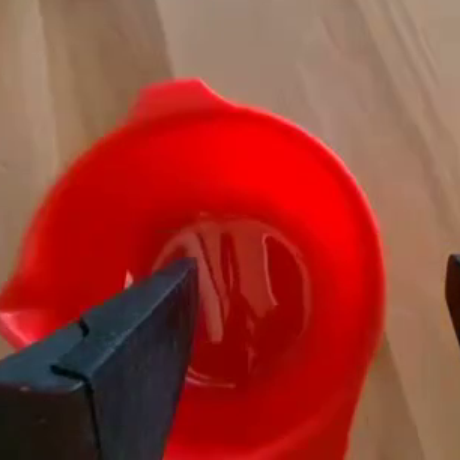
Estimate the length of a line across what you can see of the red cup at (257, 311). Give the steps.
True size ≈ 8.0 cm
Endpoints: (70, 170), (359, 388)
Size in pixels = sqrt((359 - 70)^2 + (388 - 170)^2) = 362 px
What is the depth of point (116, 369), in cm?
6.5
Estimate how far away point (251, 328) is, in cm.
13.7
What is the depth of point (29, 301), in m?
0.106
